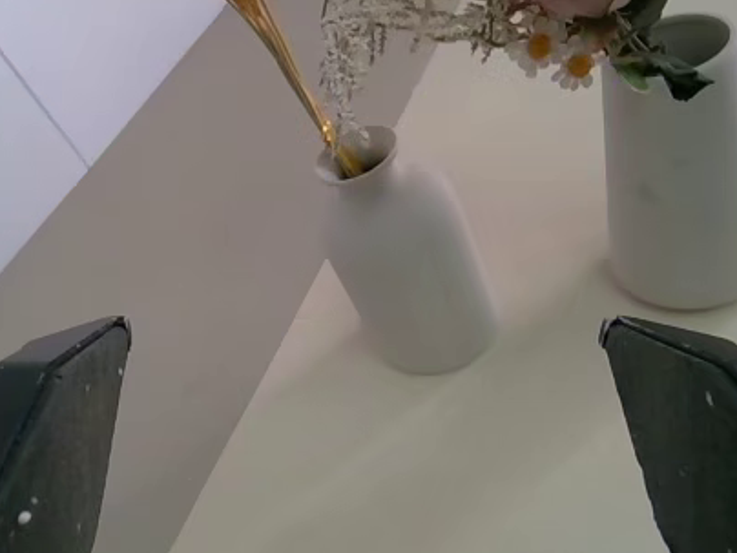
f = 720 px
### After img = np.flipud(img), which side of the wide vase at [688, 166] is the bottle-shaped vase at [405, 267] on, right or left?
Left

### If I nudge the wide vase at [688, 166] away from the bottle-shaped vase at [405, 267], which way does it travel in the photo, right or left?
Right

